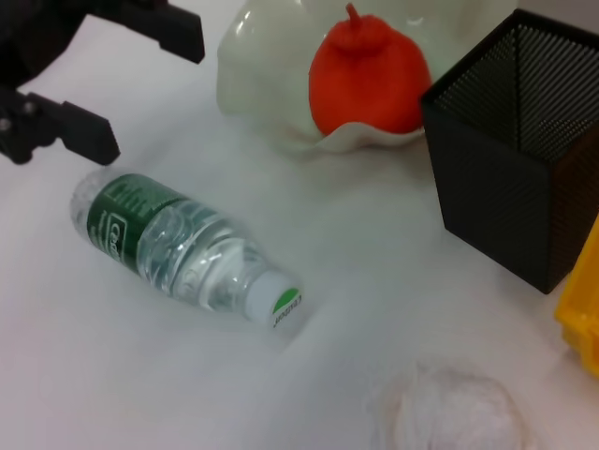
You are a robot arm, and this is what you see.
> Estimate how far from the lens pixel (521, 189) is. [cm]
Close to 25 centimetres.
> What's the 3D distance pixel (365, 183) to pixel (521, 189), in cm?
It comes to 15 centimetres.
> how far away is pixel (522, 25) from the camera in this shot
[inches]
It's roughly 11 inches from the lens.
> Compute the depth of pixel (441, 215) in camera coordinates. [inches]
Somewhere near 14 inches.
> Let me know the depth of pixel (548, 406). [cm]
Somewhere near 28 centimetres.
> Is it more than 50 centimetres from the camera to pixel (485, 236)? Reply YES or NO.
NO.
